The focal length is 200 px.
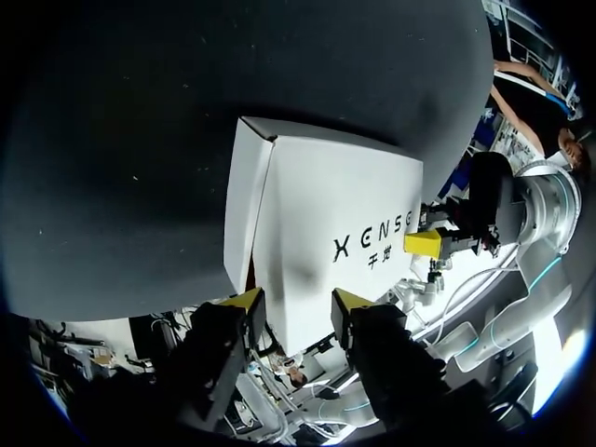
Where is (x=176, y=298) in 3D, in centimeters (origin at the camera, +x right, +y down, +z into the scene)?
(-14.0, 9.1, 17.9)

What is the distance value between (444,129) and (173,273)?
45.1 centimetres

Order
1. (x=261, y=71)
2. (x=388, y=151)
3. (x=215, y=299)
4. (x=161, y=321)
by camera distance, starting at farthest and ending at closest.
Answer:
(x=161, y=321) → (x=215, y=299) → (x=388, y=151) → (x=261, y=71)

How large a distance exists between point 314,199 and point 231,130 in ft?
0.211

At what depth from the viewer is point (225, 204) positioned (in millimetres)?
139

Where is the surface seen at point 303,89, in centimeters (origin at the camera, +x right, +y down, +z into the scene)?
(0.2, -8.3, 10.7)

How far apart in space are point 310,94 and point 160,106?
0.304ft

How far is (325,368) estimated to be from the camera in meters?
4.472

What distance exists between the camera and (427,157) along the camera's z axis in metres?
0.290

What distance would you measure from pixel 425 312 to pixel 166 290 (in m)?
5.285

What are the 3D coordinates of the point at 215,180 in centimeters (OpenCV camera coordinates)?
(-5.6, -2.6, 12.1)

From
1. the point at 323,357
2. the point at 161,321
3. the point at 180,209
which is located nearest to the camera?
the point at 180,209

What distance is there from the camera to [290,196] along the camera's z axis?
91mm

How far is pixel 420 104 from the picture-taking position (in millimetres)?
176

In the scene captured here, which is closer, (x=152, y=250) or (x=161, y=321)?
(x=152, y=250)

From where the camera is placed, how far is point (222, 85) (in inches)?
3.19

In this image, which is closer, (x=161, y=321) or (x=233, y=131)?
(x=233, y=131)

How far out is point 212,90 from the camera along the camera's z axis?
0.265 ft

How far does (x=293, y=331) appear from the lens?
114mm

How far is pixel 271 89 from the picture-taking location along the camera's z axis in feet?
0.320

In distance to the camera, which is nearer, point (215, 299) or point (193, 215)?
point (193, 215)

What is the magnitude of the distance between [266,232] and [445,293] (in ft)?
17.351

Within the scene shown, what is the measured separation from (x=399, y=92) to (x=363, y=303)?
0.620ft
